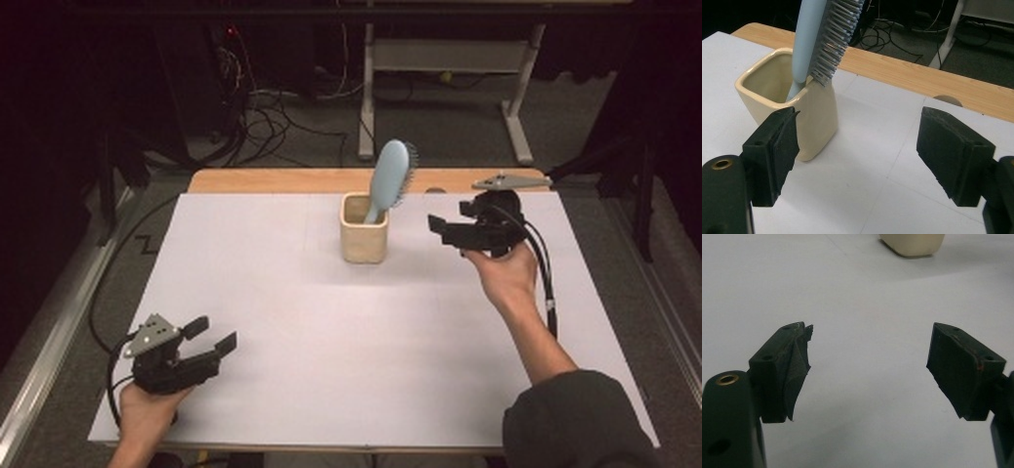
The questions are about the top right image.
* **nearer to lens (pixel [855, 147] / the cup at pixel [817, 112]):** the cup at pixel [817, 112]
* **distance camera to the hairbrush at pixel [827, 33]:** 168 mm
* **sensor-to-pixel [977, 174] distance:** 75 mm
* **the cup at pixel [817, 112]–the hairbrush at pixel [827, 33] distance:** 82 mm
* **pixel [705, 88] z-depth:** 364 mm
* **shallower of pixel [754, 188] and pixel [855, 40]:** pixel [754, 188]
